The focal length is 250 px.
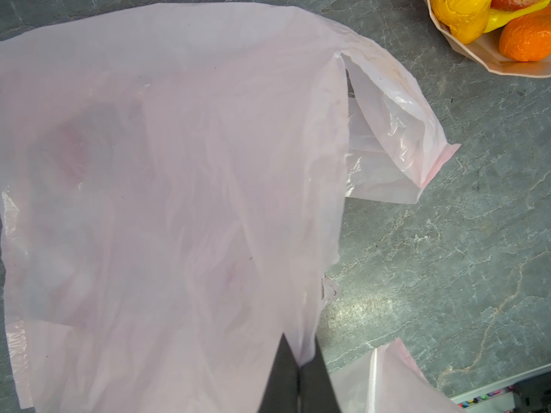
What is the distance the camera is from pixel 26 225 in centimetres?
26.0

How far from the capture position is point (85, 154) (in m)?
0.264

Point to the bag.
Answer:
[162, 176]

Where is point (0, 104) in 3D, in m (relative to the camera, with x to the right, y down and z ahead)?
(-0.262, -0.092, 0.254)

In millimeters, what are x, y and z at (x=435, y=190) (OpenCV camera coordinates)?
(210, -20, 316)

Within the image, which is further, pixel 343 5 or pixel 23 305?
pixel 343 5

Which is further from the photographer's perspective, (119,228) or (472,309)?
(472,309)

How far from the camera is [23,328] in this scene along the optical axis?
0.260 metres

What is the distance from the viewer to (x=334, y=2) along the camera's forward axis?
30.5cm

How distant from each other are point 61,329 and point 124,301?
2.52 inches

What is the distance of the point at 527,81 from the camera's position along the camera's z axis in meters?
0.329

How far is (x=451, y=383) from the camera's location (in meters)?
0.315

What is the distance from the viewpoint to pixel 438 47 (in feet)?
1.042

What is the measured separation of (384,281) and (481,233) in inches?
5.95

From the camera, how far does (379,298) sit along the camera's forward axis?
1.008ft

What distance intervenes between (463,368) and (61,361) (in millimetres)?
462

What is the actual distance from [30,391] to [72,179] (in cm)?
19.4

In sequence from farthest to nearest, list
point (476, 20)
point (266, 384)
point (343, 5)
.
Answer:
1. point (343, 5)
2. point (476, 20)
3. point (266, 384)
